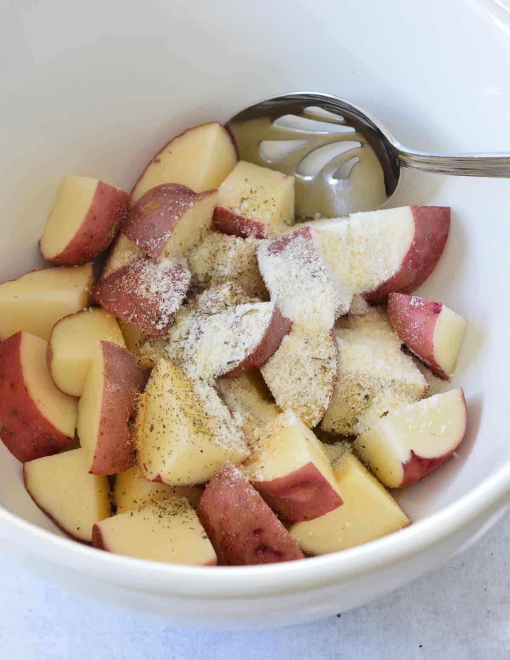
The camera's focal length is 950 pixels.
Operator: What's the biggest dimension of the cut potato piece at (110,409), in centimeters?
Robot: 3.9
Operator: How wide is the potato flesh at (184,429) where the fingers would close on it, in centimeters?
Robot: 2.9
